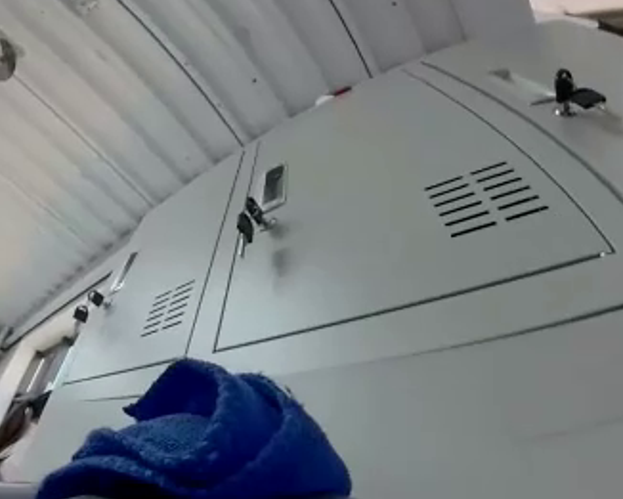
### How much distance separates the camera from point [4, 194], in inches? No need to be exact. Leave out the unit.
56

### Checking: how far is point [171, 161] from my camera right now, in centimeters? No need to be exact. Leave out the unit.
158

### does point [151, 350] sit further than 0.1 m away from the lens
Yes

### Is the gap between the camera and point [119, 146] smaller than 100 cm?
No

